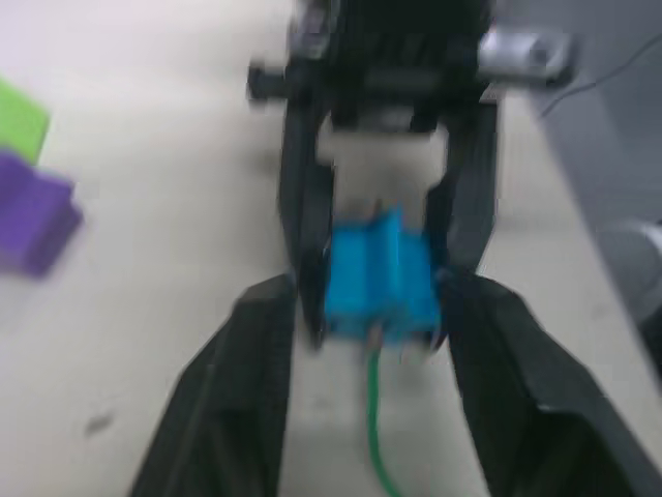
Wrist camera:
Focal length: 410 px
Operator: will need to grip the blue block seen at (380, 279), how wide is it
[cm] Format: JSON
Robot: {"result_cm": 3.0}
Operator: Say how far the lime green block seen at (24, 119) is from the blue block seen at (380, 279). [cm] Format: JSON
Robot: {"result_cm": 15.5}
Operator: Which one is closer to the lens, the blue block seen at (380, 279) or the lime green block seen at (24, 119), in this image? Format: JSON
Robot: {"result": "blue block"}
